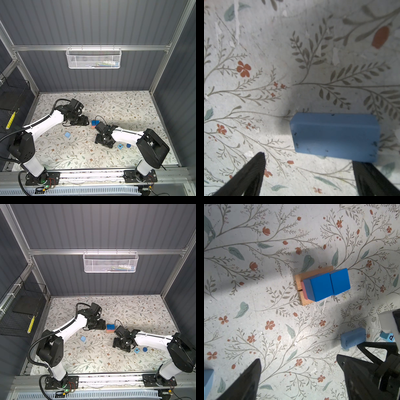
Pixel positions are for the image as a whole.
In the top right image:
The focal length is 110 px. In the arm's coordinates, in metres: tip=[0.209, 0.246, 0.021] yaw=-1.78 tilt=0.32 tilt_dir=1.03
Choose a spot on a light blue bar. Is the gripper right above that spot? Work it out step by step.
Light blue bar: pixel (335, 135)
Spot straight below the gripper: (311, 147)
Error right in the picture ~ 0.020 m
Error up in the picture ~ 0.030 m
Picture right, in the arm's axes = (cos(yaw), sin(yaw)) = (cos(-1.78), sin(-1.78)) = (-0.208, -0.978)
Picture up, in the arm's axes = (-sin(yaw), cos(yaw)) = (0.978, -0.208)
Move = error right * picture right + error up * picture up = 0.020 * (-0.208, -0.978) + 0.030 * (0.978, -0.208) = (0.025, -0.026) m
New position = tip + move = (0.209, 0.246) + (0.025, -0.026) = (0.234, 0.220) m
Length of the move = sqrt(0.025**2 + (-0.026)**2) = 0.036 m
Lined up (within 0.02 m)? 0.036 >= 0.02, so no
